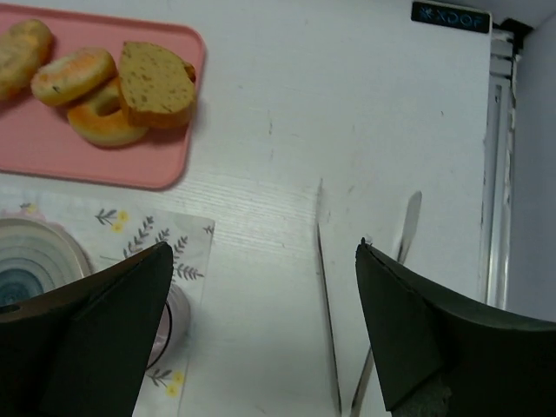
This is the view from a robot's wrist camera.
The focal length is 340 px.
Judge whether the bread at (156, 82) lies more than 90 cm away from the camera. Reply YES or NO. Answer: NO.
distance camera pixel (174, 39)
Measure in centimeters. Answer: About 44.6 cm.
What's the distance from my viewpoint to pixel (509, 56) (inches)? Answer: About 18.8 in.
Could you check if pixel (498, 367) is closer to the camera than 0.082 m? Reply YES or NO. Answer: YES.
